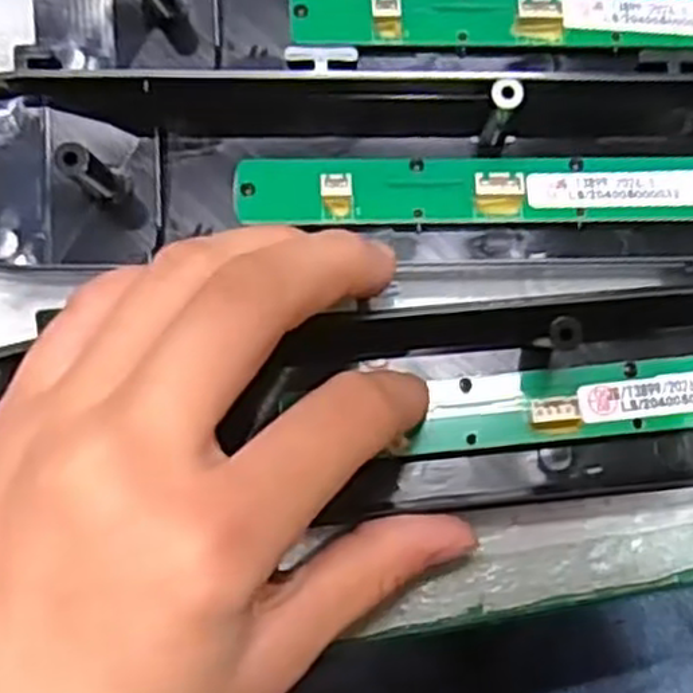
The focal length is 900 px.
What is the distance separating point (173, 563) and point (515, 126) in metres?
0.16

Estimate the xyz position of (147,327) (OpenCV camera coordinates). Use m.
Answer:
(-0.038, -0.004, 0.184)

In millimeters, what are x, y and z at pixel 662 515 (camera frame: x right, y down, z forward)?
(86, 46, 235)

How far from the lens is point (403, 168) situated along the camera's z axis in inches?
9.73

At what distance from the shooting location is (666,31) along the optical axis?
0.25 m

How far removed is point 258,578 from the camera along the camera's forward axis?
0.560 ft

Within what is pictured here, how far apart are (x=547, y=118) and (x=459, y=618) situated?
0.14 m

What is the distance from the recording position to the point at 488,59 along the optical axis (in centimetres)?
25.9

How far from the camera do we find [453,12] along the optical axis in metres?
0.26

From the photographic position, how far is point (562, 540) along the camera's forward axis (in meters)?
0.23

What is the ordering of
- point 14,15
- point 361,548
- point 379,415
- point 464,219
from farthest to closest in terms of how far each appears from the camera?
point 14,15 > point 464,219 > point 361,548 > point 379,415

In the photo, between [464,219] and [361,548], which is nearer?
[361,548]

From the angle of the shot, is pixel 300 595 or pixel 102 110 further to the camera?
pixel 102 110

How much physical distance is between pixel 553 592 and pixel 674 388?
6.3 cm

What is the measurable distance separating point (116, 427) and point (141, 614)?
1.35 inches

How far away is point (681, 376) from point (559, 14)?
0.11 metres

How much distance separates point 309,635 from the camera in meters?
0.20

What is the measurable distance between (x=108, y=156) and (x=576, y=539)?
16.1 centimetres

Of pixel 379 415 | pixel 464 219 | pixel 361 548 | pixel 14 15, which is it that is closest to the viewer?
pixel 379 415

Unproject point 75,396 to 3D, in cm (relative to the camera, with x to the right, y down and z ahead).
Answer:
(-5.2, 1.0, 18.3)

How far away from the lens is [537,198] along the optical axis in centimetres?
24.4

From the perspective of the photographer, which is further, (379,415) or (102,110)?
(102,110)

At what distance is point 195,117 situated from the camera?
0.26 meters
